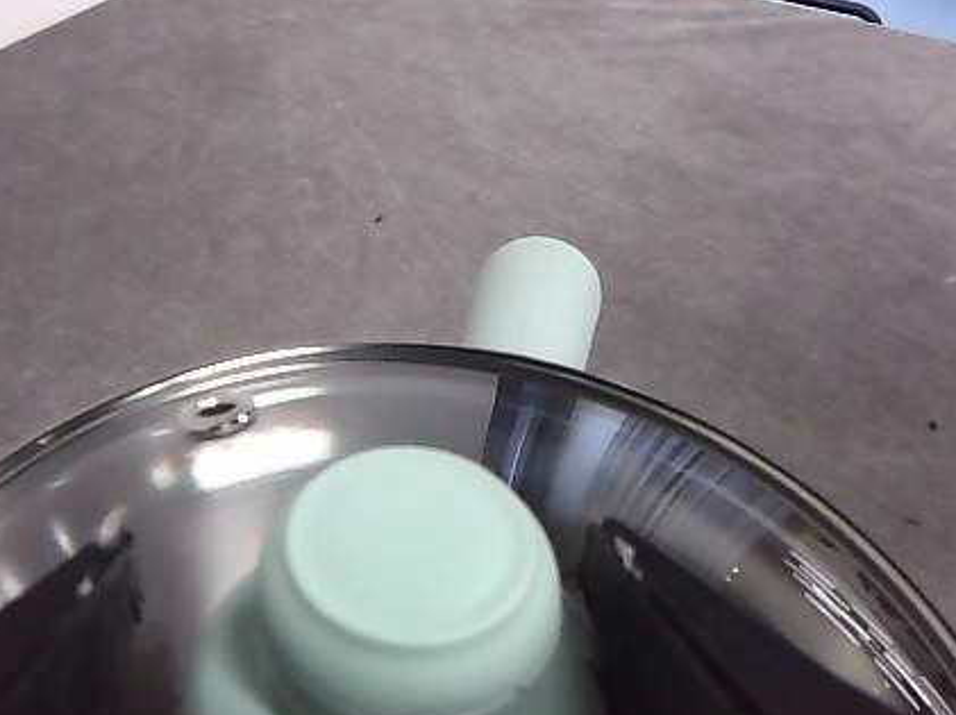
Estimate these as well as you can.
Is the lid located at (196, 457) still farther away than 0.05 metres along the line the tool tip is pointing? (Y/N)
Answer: N
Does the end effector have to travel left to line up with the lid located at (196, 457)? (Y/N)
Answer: Y
